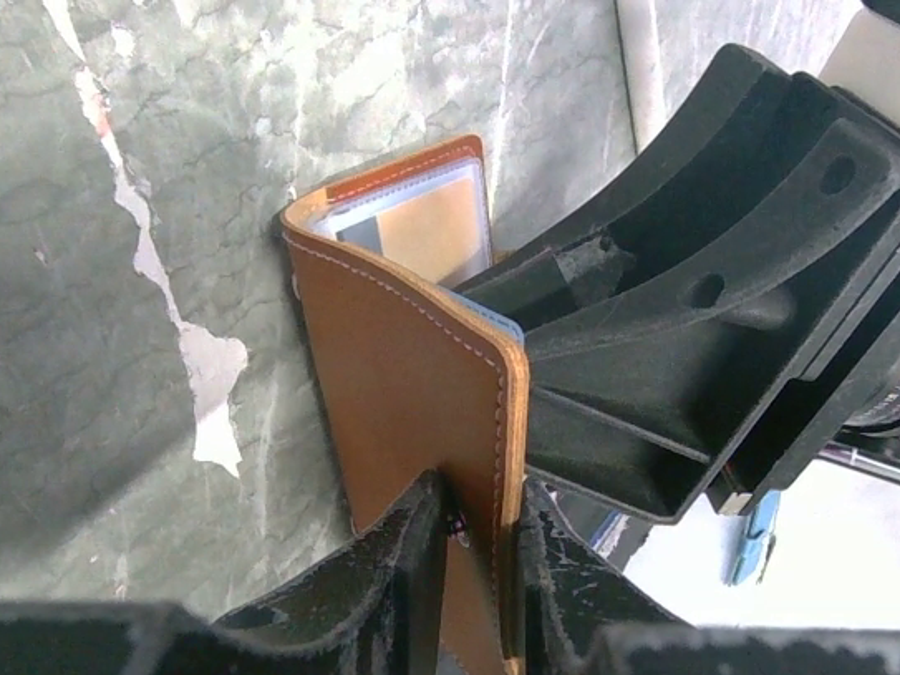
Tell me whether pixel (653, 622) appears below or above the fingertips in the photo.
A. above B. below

B

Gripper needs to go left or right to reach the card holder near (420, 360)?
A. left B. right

A

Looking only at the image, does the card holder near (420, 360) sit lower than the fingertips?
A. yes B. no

B

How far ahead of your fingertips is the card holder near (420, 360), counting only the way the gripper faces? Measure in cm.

1.1 centimeters.

